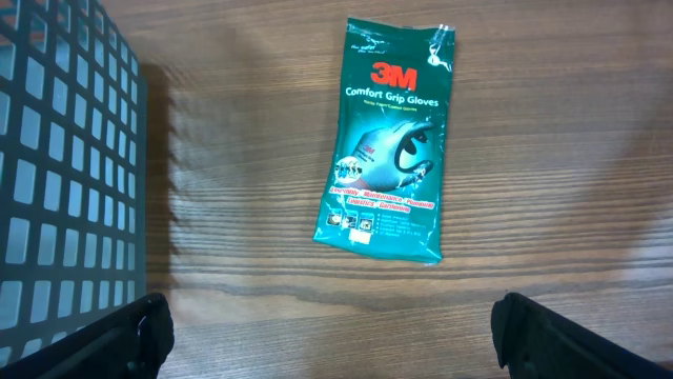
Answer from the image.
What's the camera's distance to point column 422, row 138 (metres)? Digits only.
0.397

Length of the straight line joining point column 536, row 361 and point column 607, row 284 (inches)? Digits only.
15.2

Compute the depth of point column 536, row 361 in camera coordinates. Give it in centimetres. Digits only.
8.0

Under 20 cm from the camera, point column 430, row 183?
No.

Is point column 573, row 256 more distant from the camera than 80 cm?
No.

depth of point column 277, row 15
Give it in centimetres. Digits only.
46.0

